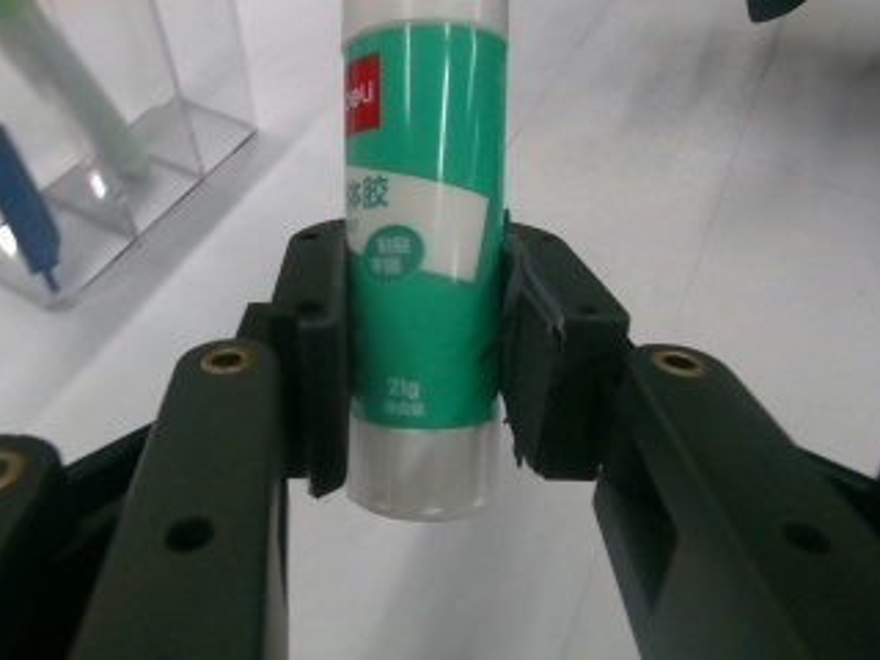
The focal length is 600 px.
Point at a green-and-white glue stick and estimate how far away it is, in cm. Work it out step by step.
Pixel: (422, 45)
Endpoints: (350, 259), (499, 259)
Apparent size = 499 - 350 = 149 px
Physical size: about 2.3 cm
Depth = focal length * physical size / apparent size = 600 * 2.3 / 149 = 9.3 cm
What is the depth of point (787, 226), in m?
0.24
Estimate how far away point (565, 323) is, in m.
0.08
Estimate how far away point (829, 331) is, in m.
0.21
